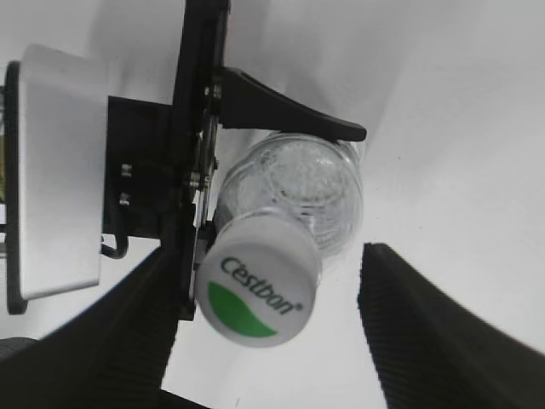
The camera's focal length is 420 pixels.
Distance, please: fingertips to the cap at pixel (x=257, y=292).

0.023m

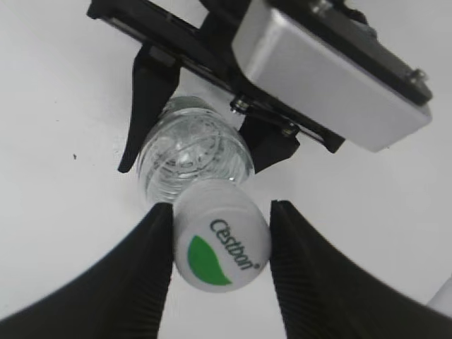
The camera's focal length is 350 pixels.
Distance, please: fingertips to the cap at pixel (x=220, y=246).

0.019m

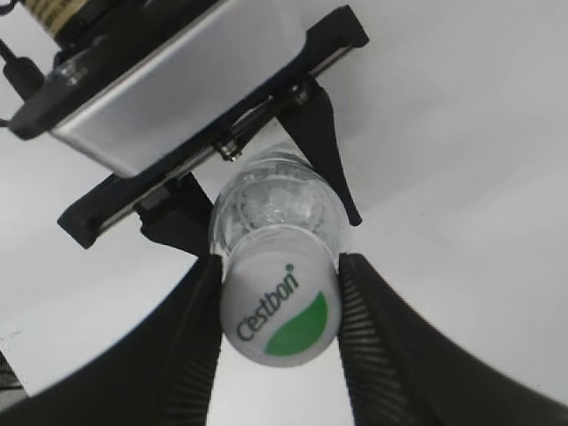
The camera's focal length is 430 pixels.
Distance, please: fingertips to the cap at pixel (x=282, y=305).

0.016m

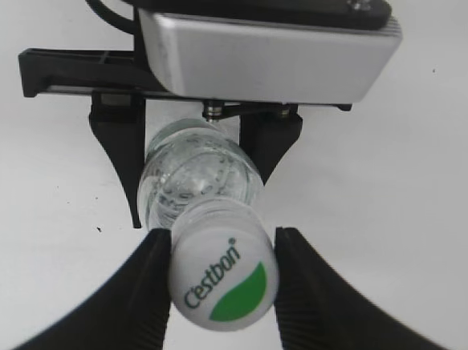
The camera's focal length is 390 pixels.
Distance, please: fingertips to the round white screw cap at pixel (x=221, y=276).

0.015m

